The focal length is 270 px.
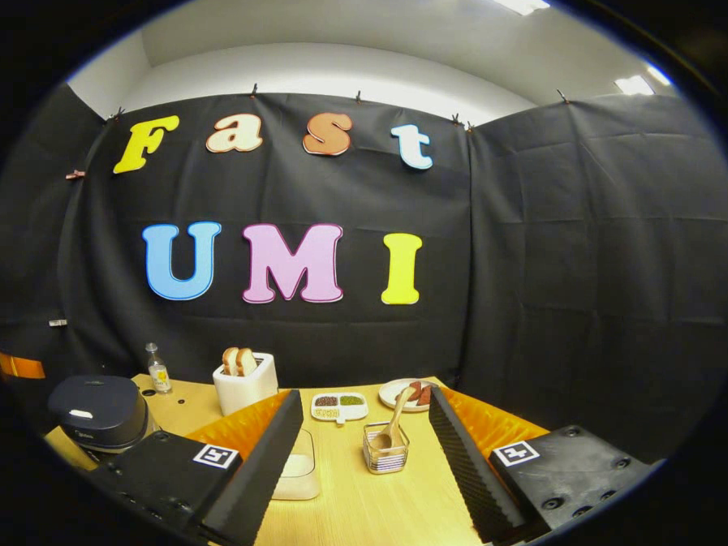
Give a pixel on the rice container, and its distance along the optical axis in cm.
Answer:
(300, 469), 37.7 cm

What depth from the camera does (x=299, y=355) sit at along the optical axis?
90.8 centimetres

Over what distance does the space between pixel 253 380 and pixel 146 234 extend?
779mm

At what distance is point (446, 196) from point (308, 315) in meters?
0.851

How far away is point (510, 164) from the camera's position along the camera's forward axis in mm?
979

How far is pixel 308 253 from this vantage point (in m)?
0.931

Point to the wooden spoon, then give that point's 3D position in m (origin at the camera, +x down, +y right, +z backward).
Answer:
[393, 423], at (0.336, 0.058, -0.430)

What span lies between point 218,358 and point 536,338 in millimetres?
1244

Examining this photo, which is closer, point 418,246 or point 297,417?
point 297,417

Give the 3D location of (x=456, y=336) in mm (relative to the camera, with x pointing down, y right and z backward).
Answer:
(333, 431, -1121)

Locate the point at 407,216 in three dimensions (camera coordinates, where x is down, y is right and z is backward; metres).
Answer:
(-0.271, 0.181, -1.057)

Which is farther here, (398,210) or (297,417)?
(398,210)

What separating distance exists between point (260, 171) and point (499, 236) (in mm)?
1065

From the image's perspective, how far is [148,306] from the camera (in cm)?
73.3

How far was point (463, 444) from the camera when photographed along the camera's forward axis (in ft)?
0.247

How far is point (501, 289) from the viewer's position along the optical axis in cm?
103.7

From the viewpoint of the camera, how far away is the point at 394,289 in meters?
1.031

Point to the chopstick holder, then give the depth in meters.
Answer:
[385, 455], 0.355 meters

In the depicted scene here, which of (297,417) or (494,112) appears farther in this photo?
(494,112)

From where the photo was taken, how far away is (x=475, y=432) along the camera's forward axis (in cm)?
8.3
